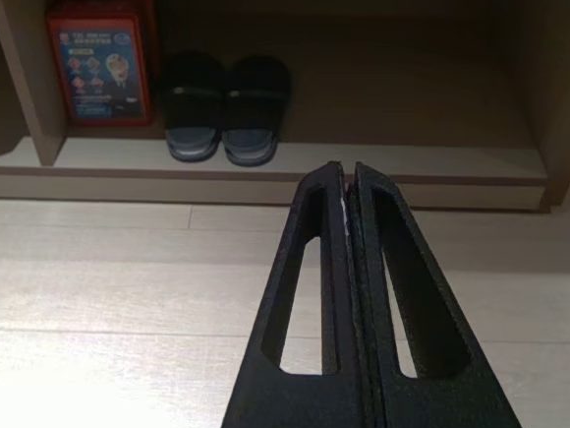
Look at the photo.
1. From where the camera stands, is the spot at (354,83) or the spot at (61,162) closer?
the spot at (61,162)
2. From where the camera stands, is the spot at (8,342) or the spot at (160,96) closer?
the spot at (8,342)
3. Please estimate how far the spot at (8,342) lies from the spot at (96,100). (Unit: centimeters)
around 40.0 cm
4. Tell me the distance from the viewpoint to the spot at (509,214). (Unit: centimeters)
around 103.6 cm
